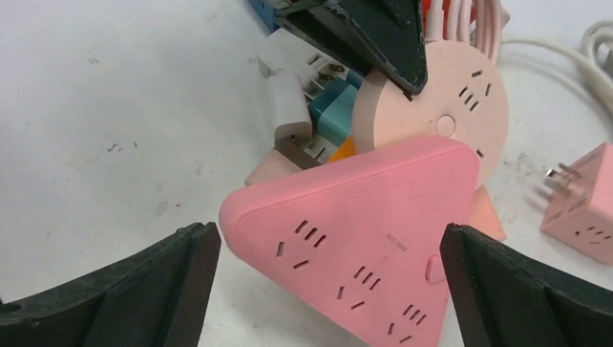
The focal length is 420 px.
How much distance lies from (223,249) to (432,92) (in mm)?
173

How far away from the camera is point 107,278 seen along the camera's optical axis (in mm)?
94

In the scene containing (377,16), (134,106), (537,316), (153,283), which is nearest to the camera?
(537,316)

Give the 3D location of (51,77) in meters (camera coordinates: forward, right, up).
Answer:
(0.342, -0.202, 0.075)

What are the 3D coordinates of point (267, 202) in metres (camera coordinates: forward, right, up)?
(0.185, -0.017, -0.013)

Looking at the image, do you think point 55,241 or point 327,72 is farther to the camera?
point 327,72

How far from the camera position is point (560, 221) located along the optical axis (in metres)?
0.287

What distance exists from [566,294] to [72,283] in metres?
0.104

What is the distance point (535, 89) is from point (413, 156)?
0.235 meters

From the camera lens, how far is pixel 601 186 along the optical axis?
10.31 inches

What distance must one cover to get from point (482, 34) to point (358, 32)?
0.153 metres

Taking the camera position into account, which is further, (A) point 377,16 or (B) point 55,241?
(B) point 55,241

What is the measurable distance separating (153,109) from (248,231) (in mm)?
194

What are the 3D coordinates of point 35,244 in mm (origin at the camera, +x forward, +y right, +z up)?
(288, -181, -47)

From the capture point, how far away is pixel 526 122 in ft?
1.151

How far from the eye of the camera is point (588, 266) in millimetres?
301

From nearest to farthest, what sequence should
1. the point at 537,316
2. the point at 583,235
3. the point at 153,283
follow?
the point at 537,316
the point at 153,283
the point at 583,235

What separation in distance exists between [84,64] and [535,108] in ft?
1.266

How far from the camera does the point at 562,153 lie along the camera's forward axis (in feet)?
1.116

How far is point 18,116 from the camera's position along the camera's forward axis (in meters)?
0.326

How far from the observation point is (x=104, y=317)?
8.1cm

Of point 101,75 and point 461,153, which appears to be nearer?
point 461,153

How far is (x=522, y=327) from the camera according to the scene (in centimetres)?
8.4
